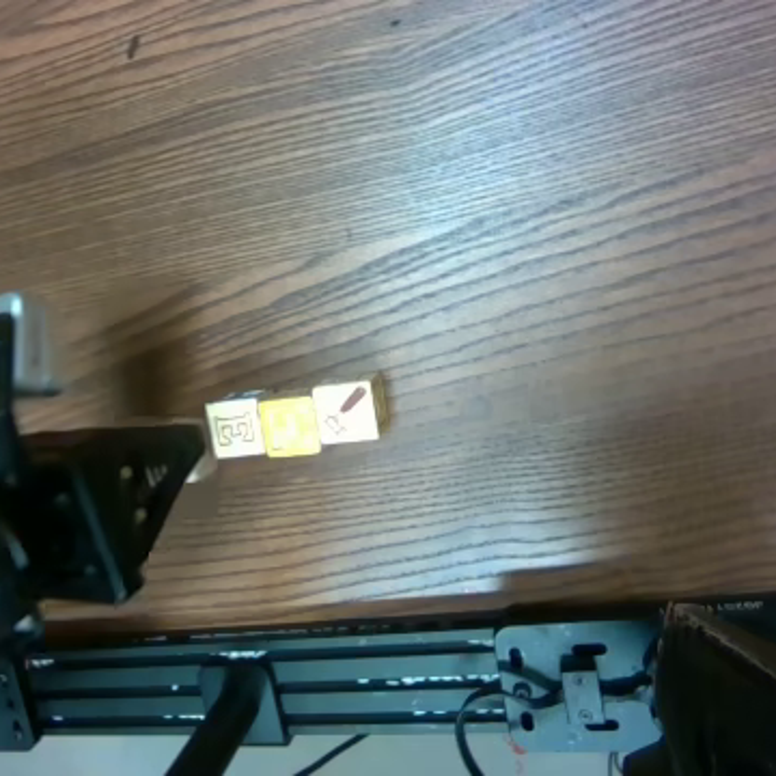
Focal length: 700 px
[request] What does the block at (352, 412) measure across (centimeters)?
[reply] about 3.4 cm
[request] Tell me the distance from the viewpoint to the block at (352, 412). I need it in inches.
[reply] about 13.8 in
